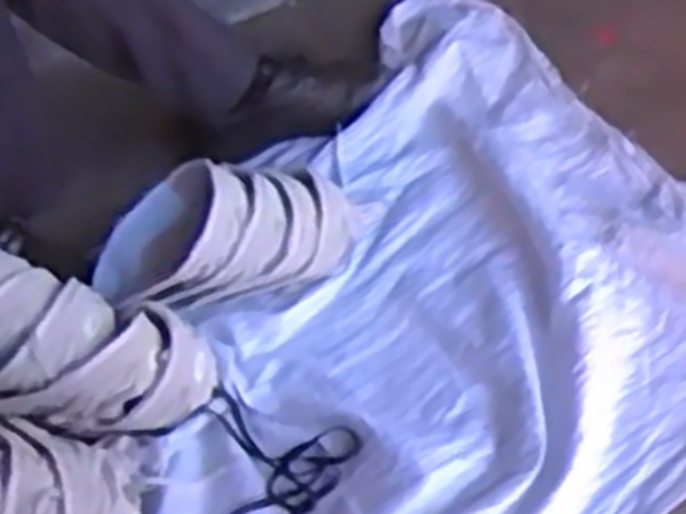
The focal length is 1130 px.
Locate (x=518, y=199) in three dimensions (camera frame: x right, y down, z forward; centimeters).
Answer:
(19.3, -6.3, 122.3)

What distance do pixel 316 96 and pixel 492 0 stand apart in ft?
1.011

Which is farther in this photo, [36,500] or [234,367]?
[234,367]

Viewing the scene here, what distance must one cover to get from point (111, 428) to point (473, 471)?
345mm

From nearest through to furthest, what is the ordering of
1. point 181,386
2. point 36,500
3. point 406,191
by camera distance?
1. point 36,500
2. point 181,386
3. point 406,191

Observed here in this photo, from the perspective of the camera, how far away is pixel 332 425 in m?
1.121

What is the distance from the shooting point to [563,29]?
58.26 inches

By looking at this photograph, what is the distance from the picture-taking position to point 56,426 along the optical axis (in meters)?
1.110

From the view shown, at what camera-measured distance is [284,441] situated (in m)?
1.129

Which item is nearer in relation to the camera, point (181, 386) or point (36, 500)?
point (36, 500)

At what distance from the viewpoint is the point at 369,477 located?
1082mm

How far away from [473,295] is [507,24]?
1.331 ft

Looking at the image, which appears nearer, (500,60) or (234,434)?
(234,434)

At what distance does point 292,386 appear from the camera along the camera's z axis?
115.7 cm

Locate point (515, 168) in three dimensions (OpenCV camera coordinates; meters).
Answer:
(0.194, -0.100, 1.256)

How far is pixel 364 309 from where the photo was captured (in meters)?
1.206

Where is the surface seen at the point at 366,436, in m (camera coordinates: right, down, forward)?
(0.024, 0.175, 1.106)

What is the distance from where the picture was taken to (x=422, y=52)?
4.532ft

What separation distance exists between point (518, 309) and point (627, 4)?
1.919ft

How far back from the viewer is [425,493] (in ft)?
3.446

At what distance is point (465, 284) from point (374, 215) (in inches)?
5.59

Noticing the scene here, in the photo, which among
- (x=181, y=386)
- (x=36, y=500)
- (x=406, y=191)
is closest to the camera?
(x=36, y=500)

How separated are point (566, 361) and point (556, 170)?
266 millimetres
